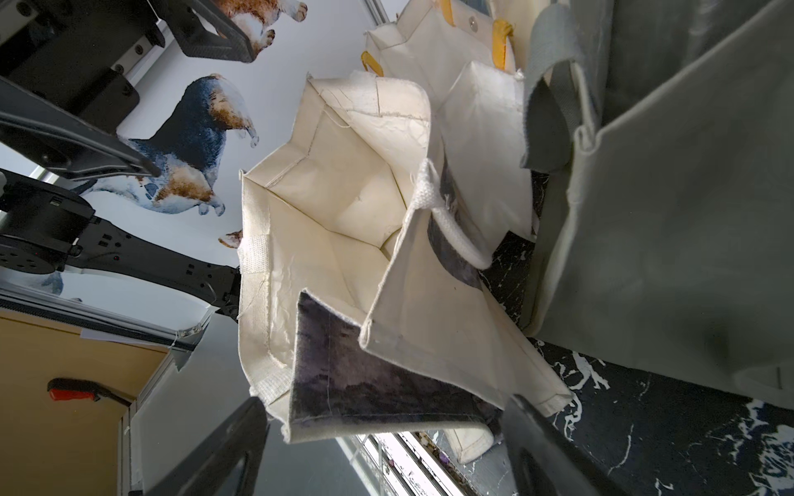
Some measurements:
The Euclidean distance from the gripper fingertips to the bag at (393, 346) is 1.7 inches.
